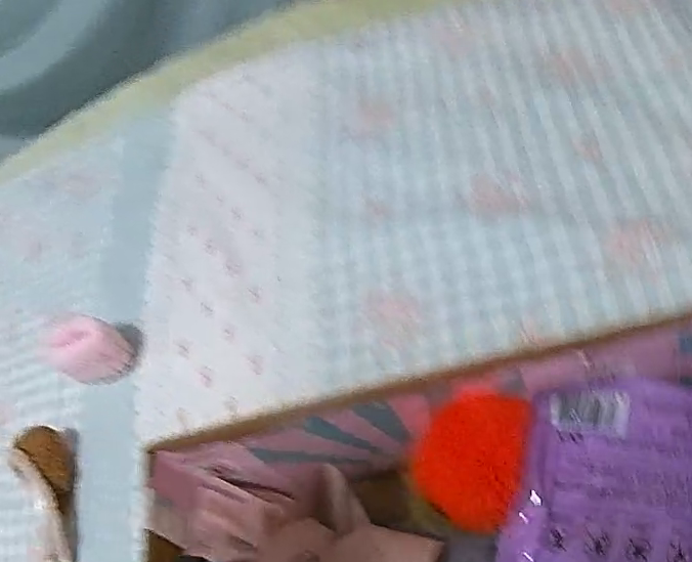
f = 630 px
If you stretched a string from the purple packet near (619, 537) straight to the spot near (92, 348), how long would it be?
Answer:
425 mm
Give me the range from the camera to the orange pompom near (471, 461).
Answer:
285 mm
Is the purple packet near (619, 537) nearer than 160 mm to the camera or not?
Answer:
No
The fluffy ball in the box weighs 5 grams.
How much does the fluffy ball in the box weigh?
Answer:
The fluffy ball weighs 5 grams.
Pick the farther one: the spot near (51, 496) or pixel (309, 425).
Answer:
The spot near (51, 496)
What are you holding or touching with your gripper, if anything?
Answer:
Nothing that can be seen.
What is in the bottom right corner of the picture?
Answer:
It's a shiny purple packet with a pale label on it.
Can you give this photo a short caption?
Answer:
Open box on a patterned cloth
